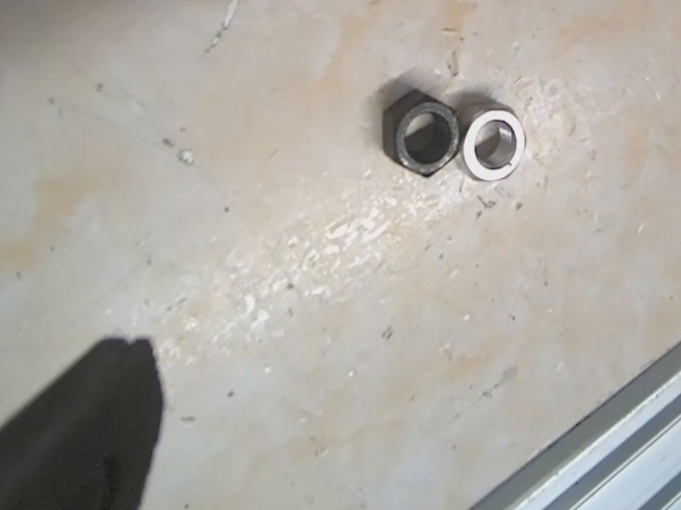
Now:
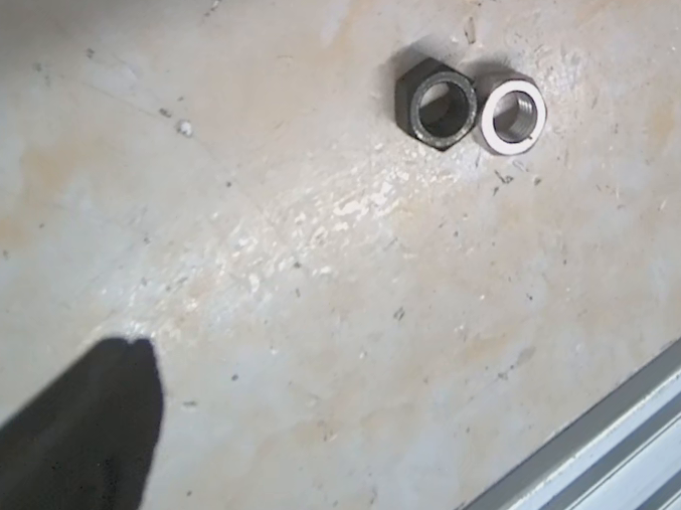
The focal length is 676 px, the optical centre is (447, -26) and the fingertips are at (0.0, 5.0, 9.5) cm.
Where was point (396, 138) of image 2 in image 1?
[383, 165]
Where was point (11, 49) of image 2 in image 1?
[27, 84]
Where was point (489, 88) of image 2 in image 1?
[471, 117]
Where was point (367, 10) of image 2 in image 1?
[356, 45]
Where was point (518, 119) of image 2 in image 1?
[498, 146]
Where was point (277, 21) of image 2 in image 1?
[272, 56]
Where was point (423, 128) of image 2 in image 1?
[409, 155]
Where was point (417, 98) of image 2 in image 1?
[403, 127]
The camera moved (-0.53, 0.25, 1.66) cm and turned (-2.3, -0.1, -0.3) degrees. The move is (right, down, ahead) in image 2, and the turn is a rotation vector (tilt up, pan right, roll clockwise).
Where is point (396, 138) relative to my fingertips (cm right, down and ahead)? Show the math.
Same point in image 1: (383, 165)
Lens distortion: small
Without the rotation = (383, 165) rotated by (2.3, 0.1, 0.3) degrees = (384, 136)
Shift in x = 384 - 396 = -12 px
Pixels from centre = 384 - 447 = -63 px
Depth = (focal length × move right - pixels from centre × move ahead) / shift = (676 × (-0.53) - (-63) × 1.66) / (-12) = (-358.28 - (-104.58)) / (-12) = -253.7 / (-12) = 21.1 cm
Right of the camera ≈ -1.6 cm
Down from the camera ≈ 4.8 cm
Offset = (right, down, depth) - fingertips = (-1.6, 4.8, 21.1) - (0.0, 5.0, 9.5) = (-1.6, -0.2, 11.6) cm
Between the fingers? no
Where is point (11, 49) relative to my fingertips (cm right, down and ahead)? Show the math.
Same point in image 1: (27, 84)
Lens distortion: small
Without the rotation = (27, 84) rotated by (2.3, 0.1, 0.3) degrees = (30, 54)
Shift in x = 30 - 11 = 19 px
Pixels from centre = 30 - 447 = -417 px
Depth = (focal length × move right - pixels from centre × move ahead) / shift = (676 × (-0.53) - (-417) × 1.66) / 19 = (-358.28 - (-692.22)) / 19 = 333.94 / 19 = 17.6 cm
Right of the camera ≈ -11.4 cm
Down from the camera ≈ 1.8 cm
Offset = (right, down, depth) - fingertips = (-11.4, 1.8, 17.6) - (0.0, 5.0, 9.5) = (-11.4, -3.2, 8.1) cm
Between the fingers? no
